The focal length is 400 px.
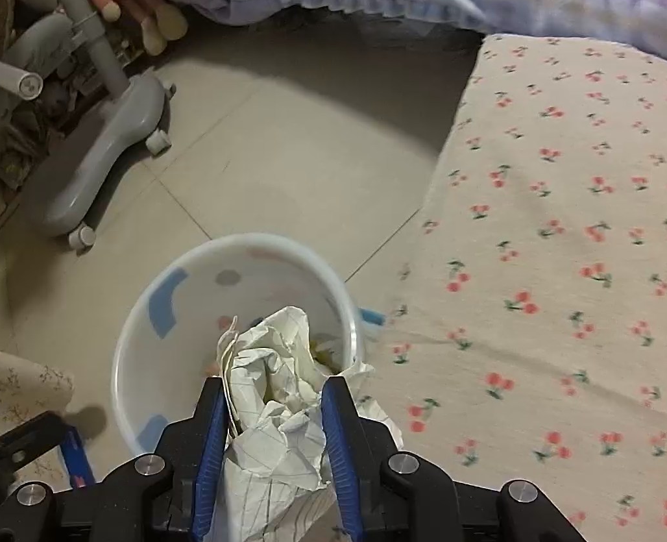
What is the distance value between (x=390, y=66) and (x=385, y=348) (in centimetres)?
81.7

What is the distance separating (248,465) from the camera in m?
0.10

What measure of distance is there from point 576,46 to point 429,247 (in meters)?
0.26

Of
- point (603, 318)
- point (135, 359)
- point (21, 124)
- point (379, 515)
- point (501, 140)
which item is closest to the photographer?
point (379, 515)

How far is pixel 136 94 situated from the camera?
0.97m

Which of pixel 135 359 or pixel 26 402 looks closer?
pixel 135 359

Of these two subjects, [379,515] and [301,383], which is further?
[301,383]

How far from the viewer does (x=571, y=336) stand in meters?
0.18

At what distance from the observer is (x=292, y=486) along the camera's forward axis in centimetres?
9.9

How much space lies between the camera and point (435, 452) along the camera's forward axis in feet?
0.58

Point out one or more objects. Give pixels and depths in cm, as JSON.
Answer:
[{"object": "cherry-print cloth", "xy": [599, 254], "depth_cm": 19.0}, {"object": "crumpled white paper", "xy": [274, 416], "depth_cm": 11.3}, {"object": "bin", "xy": [170, 312], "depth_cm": 31.0}]

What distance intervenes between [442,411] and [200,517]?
0.485 feet

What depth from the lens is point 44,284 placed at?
0.86m

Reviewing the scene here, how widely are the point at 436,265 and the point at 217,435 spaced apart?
172 millimetres

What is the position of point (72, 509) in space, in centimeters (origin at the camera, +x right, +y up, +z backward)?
(-4.8, -4.6, -5.5)

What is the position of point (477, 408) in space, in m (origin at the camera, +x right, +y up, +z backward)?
(0.072, -0.065, -0.178)

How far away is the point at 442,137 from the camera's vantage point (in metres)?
0.69

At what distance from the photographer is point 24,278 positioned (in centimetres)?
91.8
